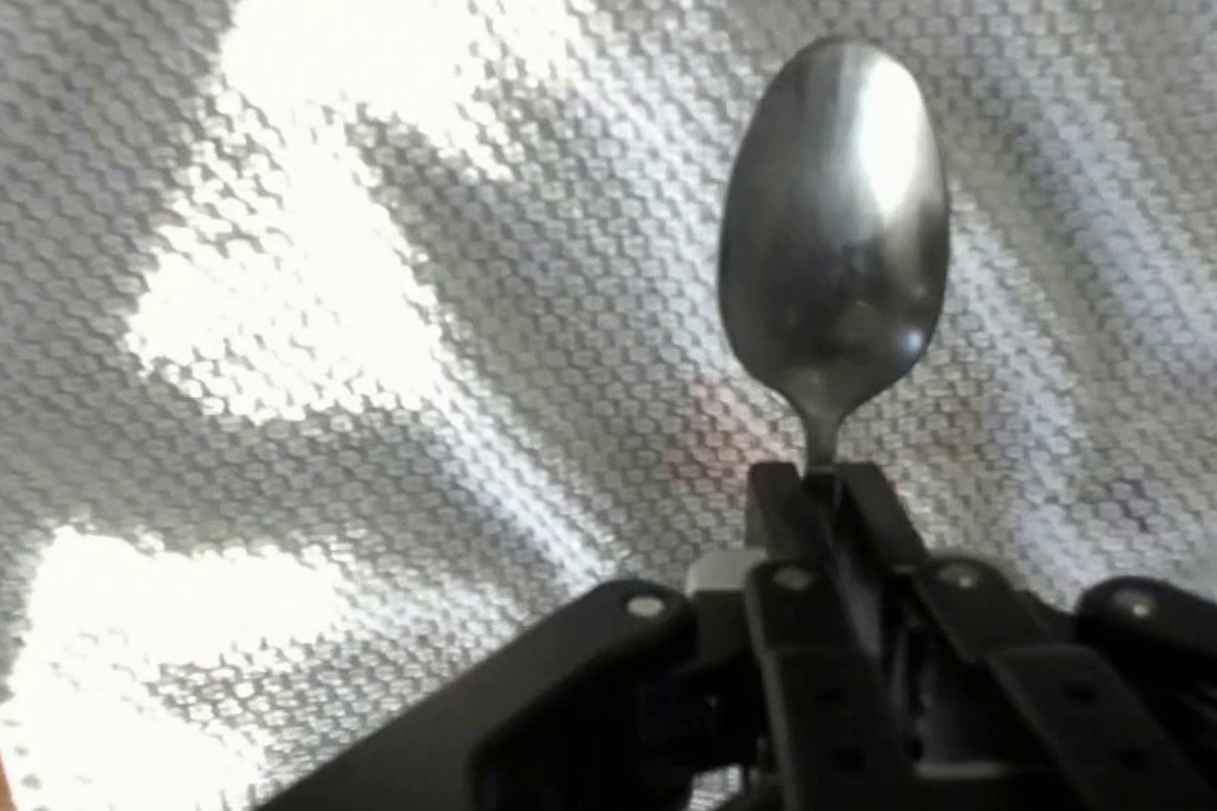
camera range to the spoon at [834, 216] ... 15 cm
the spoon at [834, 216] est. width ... 3 cm
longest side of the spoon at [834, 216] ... 6 cm
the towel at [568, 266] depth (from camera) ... 20 cm
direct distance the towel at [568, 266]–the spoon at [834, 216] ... 6 cm
